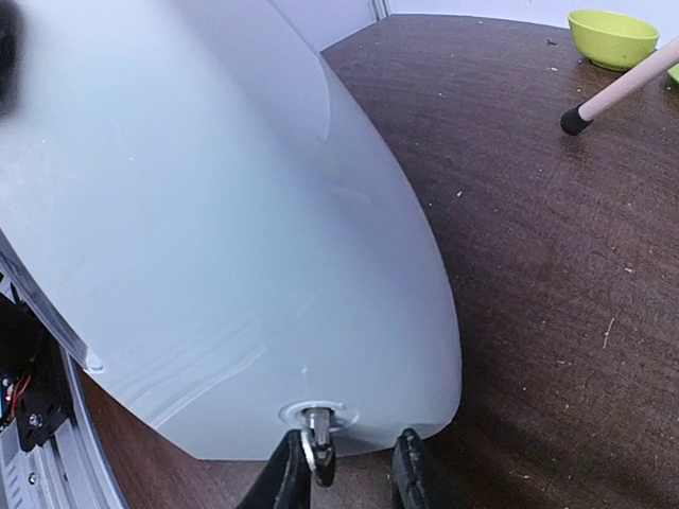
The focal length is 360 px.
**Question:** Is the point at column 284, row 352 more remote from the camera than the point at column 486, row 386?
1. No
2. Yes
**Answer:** 1.

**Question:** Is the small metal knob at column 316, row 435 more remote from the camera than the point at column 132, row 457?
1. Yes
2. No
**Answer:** 2.

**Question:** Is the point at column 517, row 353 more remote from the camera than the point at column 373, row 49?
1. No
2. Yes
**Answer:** 1.

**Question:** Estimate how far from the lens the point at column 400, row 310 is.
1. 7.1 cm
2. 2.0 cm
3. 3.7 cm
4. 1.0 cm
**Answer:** 1.

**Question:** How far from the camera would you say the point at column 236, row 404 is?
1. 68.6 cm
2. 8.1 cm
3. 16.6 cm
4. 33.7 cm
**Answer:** 2.

